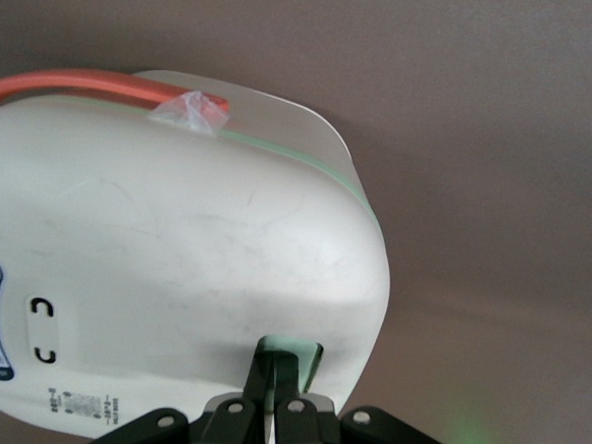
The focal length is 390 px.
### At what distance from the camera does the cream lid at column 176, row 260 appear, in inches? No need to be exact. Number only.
5

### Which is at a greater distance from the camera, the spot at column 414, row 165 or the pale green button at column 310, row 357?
spot at column 414, row 165

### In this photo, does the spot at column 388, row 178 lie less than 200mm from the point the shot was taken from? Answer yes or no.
No

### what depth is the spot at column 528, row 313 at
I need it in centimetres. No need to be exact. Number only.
36

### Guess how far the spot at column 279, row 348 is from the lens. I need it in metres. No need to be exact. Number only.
0.15

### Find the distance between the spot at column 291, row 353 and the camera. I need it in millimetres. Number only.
148

